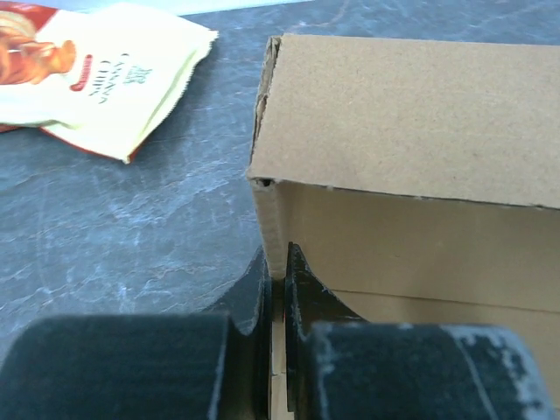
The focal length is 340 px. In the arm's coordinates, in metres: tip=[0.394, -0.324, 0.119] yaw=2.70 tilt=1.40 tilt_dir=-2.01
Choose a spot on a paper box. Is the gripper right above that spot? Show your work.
Paper box: at (411, 131)
Going straight down, the gripper lands at: (280, 255)
Error right in the image ≈ 0.038 m
Error up in the image ≈ 0.002 m
Image right, in the arm's axes = (cos(yaw), sin(yaw)) = (cos(2.70), sin(2.70)) = (-0.904, 0.427)
Image up, in the arm's axes = (-sin(yaw), cos(yaw)) = (-0.427, -0.904)
Move = error right · image right + error up · image up = 0.038 · (-0.904, 0.427) + 0.002 · (-0.427, -0.904) = (-0.035, 0.014) m
Goal = tip + move = (0.394, -0.324) + (-0.035, 0.014) = (0.359, -0.310) m
Distance to move = √((-0.035)² + 0.014²) = 0.038 m
Lined up (within 0.02 m)? 0.038 ≥ 0.02, so no
